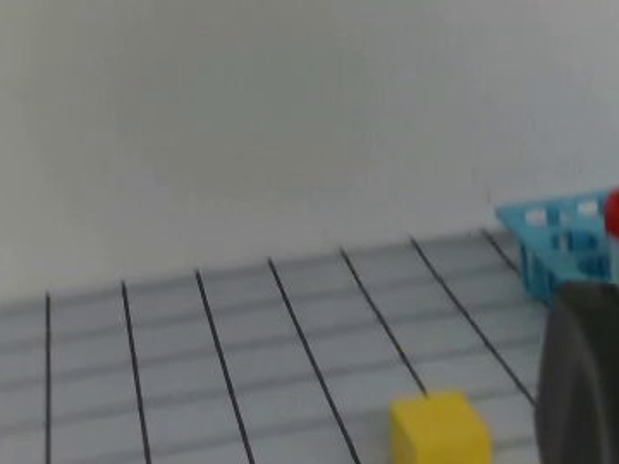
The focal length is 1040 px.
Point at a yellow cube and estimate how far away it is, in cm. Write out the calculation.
Location: (439, 437)
Edge pixels: (391, 440), (489, 440)
Size in pixels = 489 - 391 = 98 px
Real size ≈ 4.9 cm
Distance = focal length × real size / size in pixels = 1040 × 4.9 / 98 = 52.0 cm
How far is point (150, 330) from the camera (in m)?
0.676
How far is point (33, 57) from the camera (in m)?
0.667
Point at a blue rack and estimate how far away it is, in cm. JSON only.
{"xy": [557, 231], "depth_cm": 64.7}
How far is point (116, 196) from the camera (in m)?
0.710
